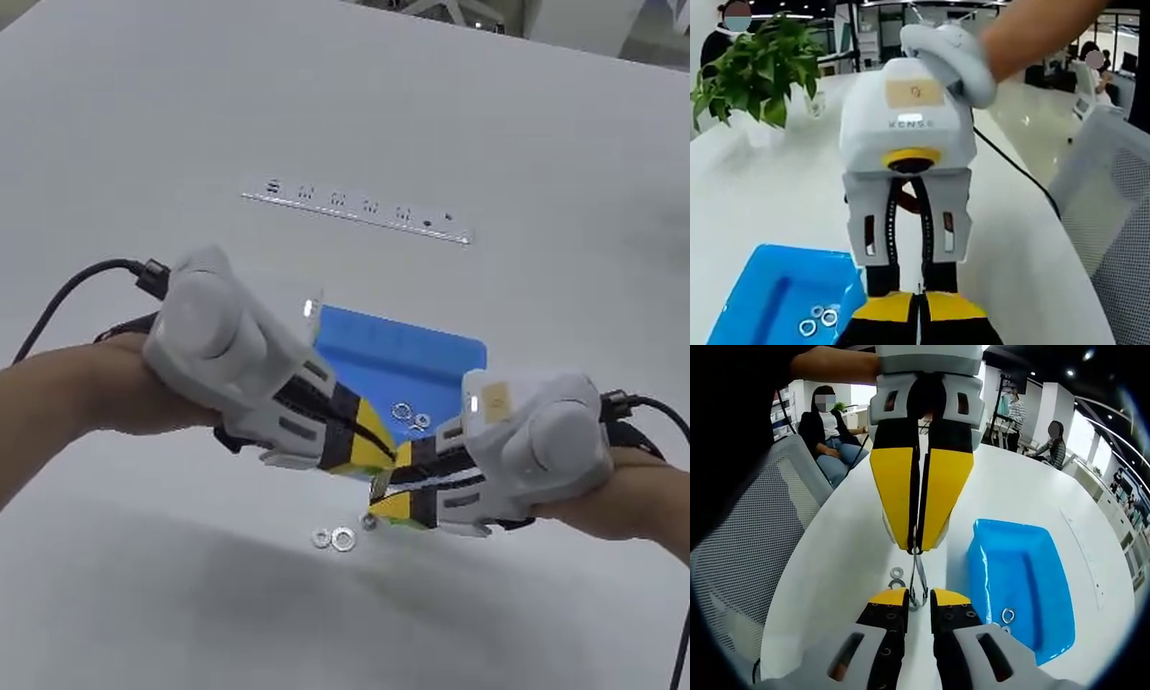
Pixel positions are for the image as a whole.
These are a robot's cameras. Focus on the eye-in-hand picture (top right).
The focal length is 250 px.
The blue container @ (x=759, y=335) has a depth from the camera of 17.2 cm.
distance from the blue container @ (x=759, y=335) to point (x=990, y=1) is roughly 681.3 cm
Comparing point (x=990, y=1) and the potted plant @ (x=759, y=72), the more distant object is point (x=990, y=1).
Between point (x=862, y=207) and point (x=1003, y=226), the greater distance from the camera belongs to point (x=1003, y=226).
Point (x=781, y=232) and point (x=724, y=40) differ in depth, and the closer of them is point (x=781, y=232).
